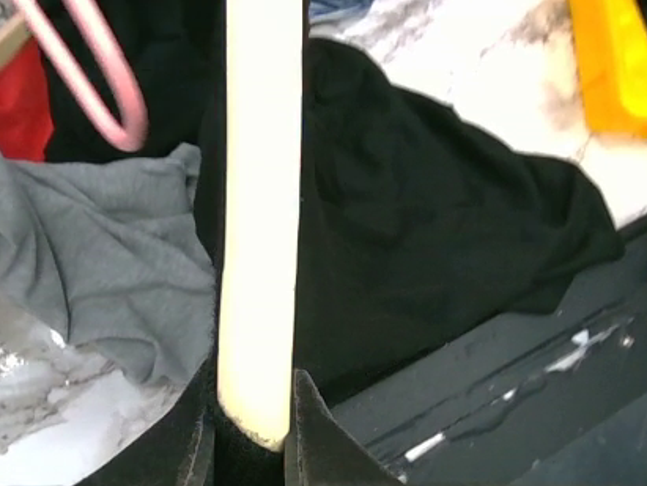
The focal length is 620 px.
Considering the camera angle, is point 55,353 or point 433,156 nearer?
point 55,353

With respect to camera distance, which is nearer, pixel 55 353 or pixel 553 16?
pixel 55 353

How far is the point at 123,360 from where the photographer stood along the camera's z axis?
1.301 feet

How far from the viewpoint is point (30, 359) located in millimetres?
416

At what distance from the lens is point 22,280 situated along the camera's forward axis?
14.31 inches

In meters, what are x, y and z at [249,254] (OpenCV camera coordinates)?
(-0.012, 0.002, 0.097)

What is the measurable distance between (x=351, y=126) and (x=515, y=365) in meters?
0.238

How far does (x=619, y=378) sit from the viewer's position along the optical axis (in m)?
0.534

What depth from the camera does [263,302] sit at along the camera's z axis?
0.318 ft

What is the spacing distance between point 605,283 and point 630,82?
0.658ft

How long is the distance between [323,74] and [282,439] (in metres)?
0.419

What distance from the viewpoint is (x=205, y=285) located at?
40.5cm

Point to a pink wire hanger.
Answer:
(92,24)

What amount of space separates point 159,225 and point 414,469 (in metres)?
0.267

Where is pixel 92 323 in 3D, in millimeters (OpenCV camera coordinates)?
(-153, 53, 398)

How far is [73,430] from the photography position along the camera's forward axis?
412mm

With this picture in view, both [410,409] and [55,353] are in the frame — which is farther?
[410,409]

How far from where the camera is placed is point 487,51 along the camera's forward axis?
58.0 cm
